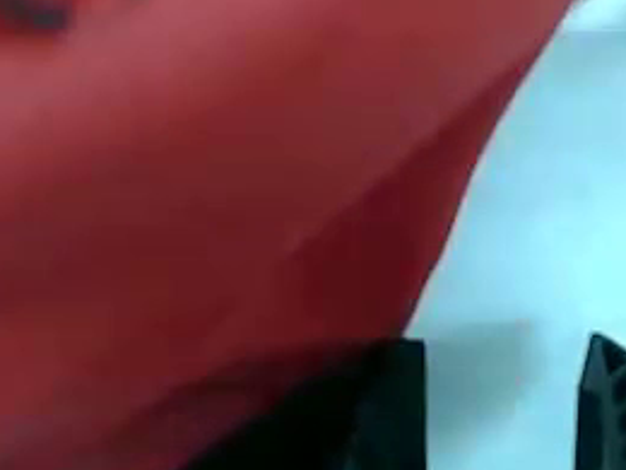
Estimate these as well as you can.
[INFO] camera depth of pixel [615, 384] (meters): 0.12
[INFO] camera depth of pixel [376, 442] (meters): 0.12
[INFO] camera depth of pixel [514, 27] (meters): 0.11
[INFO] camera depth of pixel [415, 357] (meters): 0.13
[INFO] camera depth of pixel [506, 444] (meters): 0.14
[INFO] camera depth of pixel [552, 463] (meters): 0.14
